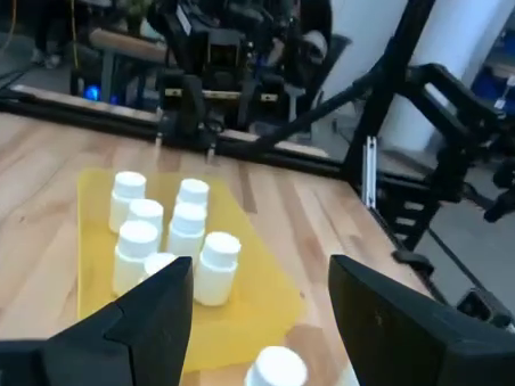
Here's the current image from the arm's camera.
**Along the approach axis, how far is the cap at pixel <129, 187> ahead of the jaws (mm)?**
312 mm

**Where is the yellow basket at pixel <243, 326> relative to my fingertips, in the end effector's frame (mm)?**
left by 2 mm, down by 134 mm and forward by 149 mm

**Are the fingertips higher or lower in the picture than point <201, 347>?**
higher

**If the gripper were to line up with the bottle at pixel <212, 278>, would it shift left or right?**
left

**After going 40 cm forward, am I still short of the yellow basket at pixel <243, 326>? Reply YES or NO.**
NO

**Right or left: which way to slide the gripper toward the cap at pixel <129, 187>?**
left

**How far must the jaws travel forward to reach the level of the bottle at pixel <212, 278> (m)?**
0.226 m

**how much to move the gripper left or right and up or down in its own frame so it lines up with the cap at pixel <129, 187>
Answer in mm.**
left by 130 mm and down by 66 mm

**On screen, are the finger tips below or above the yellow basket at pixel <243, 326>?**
above

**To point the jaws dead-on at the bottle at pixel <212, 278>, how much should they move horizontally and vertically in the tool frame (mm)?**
left by 30 mm and down by 135 mm

